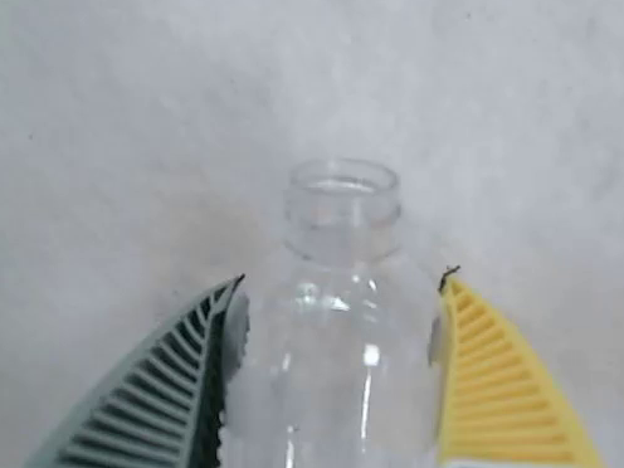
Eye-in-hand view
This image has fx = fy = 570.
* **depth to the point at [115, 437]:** 9.7 cm
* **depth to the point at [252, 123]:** 14.4 cm
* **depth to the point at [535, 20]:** 13.0 cm
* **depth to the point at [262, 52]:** 14.0 cm
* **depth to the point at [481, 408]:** 10.4 cm
